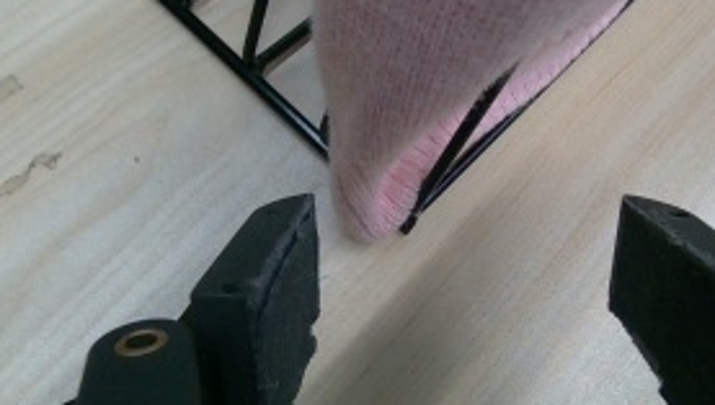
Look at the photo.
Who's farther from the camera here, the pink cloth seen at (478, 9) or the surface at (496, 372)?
surface at (496, 372)
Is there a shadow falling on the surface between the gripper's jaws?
Yes, a soft shadow lies on the surface there.
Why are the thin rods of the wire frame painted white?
They aren't white; they're black.
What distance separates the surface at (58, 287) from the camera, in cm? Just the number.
15.2
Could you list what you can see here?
Pink knitted fabric, black wire frame, gripper jaws, wood-grain surface
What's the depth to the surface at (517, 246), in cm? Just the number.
15.4
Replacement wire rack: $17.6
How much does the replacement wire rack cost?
$17.6
